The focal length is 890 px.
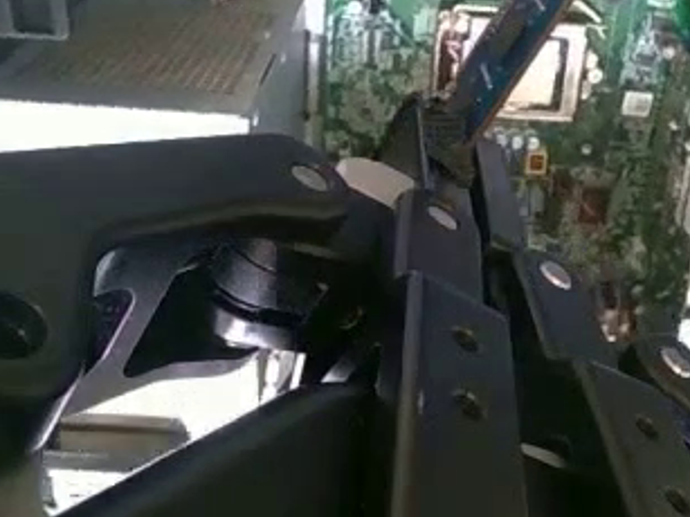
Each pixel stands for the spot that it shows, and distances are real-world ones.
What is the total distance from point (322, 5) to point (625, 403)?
32.7 centimetres

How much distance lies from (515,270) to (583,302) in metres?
0.010

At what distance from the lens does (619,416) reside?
9.0cm

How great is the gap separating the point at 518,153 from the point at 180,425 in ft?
0.648

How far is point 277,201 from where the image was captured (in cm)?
10.7

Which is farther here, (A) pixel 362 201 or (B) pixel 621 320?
(B) pixel 621 320

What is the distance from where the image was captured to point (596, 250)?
43.9 cm

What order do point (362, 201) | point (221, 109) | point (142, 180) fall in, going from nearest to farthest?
point (142, 180), point (362, 201), point (221, 109)

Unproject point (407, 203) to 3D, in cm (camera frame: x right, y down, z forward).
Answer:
(0.9, -0.8, 12.7)

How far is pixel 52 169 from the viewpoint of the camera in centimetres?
8.9

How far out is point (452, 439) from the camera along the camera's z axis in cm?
7.7

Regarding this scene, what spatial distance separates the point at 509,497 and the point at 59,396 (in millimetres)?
36

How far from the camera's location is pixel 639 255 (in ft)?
1.425

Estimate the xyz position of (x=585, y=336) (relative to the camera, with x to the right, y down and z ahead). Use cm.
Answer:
(3.1, 1.0, 11.3)

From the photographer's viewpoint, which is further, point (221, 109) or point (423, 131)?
point (221, 109)

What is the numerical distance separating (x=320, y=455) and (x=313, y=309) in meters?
0.035

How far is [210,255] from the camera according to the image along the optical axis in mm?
107

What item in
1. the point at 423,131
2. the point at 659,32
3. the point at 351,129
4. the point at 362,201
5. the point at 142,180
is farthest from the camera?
the point at 351,129

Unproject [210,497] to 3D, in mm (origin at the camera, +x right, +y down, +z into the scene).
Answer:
(-10, 18, 70)

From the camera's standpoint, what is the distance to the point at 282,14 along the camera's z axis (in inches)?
13.89

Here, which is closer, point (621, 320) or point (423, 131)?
point (423, 131)

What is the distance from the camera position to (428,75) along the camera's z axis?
0.397 meters
